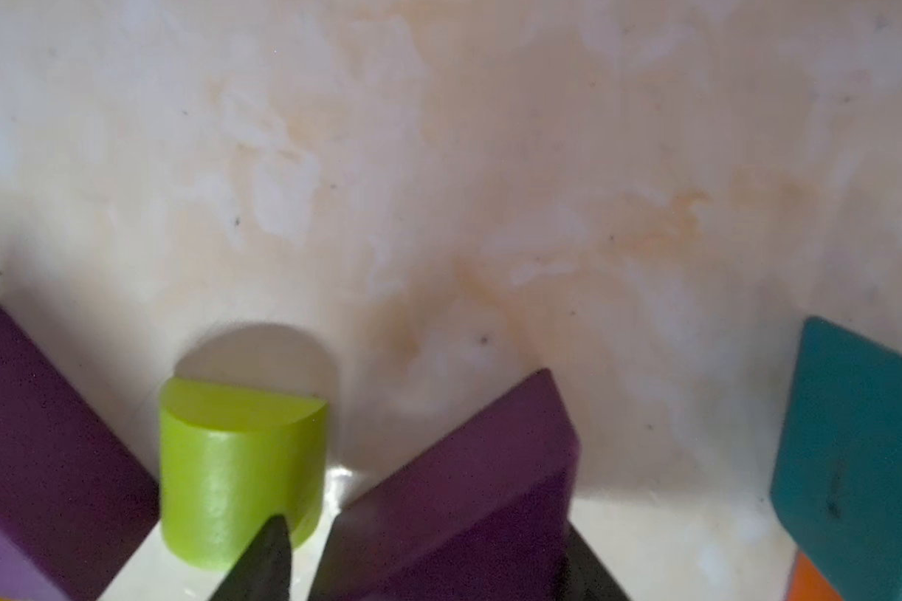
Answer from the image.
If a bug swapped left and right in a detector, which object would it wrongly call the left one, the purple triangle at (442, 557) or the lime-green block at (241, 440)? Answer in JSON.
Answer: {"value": "the purple triangle"}
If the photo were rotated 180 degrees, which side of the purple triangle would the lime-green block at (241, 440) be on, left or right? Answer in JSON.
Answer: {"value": "right"}
